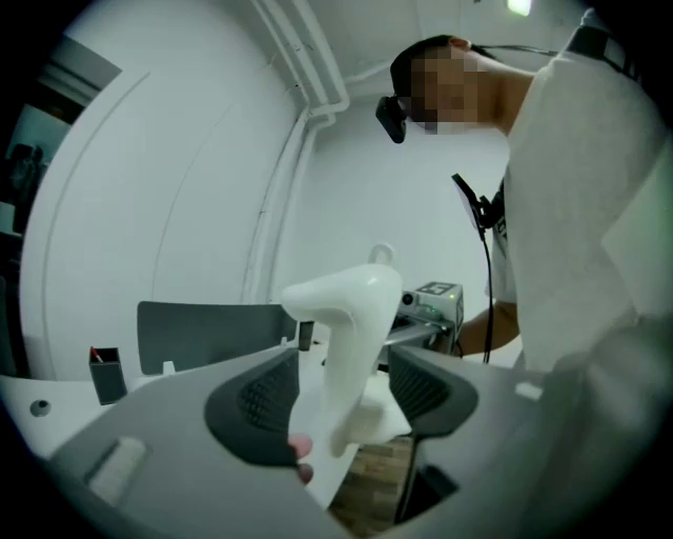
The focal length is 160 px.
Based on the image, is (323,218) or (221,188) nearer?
(221,188)

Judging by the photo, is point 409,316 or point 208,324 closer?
point 409,316

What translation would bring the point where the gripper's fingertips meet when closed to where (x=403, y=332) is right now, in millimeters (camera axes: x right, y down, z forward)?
(58, 10, 37)

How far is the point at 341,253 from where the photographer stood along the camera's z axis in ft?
3.708

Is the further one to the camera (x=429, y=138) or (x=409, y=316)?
(x=429, y=138)

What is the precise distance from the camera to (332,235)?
1165 millimetres

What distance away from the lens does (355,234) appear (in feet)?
3.689

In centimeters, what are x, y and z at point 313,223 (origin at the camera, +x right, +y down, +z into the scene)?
(-19.0, -36.3, 121.8)

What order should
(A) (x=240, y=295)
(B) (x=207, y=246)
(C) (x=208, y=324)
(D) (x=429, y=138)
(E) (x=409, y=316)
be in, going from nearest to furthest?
(E) (x=409, y=316), (C) (x=208, y=324), (B) (x=207, y=246), (A) (x=240, y=295), (D) (x=429, y=138)

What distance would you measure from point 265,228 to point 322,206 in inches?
20.50

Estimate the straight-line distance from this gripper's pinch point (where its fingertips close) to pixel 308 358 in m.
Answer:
0.745

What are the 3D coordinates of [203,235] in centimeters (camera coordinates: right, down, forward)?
(-64.4, -16.4, 61.7)

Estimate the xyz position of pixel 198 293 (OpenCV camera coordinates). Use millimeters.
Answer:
(-672, 114, 614)

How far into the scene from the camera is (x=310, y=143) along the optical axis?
122.5 centimetres

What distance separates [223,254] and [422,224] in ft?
4.094

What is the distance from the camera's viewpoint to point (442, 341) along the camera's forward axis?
0.565 feet

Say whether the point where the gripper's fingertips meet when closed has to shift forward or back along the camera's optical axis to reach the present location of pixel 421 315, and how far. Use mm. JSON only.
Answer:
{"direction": "forward", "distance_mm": 92}

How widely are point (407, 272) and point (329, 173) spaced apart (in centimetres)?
105.4

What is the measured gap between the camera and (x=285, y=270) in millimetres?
1123

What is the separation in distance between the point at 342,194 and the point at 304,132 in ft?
2.580

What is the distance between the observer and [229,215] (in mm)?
740

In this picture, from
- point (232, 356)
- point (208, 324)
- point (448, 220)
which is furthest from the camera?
point (448, 220)

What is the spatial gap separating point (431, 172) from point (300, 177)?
106.6 cm

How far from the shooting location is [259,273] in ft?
2.861

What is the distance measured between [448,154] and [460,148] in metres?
0.159

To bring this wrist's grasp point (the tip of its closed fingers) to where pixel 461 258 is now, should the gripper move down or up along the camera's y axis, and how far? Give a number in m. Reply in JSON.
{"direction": "up", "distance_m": 0.126}

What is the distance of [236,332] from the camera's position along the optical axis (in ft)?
1.827
